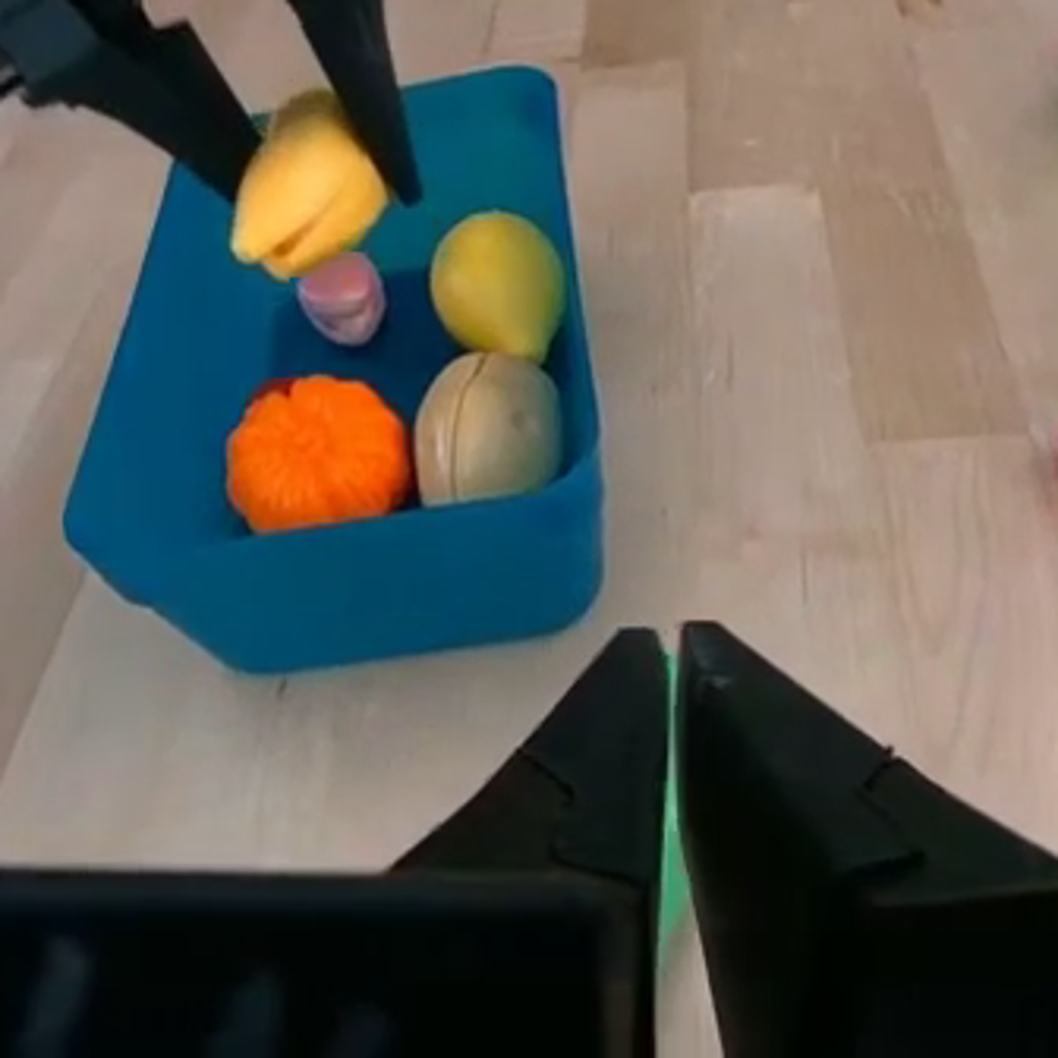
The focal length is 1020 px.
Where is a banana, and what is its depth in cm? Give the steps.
Location: (313, 190)
Edges: (233, 222), (360, 151)
Span in the image = √((360 − 233)² + (222 − 151)²) = 145 px
Real span ≈ 3.7 cm
Distance from the camera = focal length × real span ÷ span in the image = 1020 × 3.7 ÷ 145 = 26.0 cm
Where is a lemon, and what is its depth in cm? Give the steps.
Location: (495, 269)
Edges: (432, 286), (562, 286)
Span in the image = 562 − 432 = 130 px
Real span ≈ 4.0 cm
Distance from the camera = focal length × real span ÷ span in the image = 1020 × 4.0 ÷ 130 = 31.4 cm
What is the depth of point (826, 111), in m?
0.407
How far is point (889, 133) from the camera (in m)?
0.391
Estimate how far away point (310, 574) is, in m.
0.233
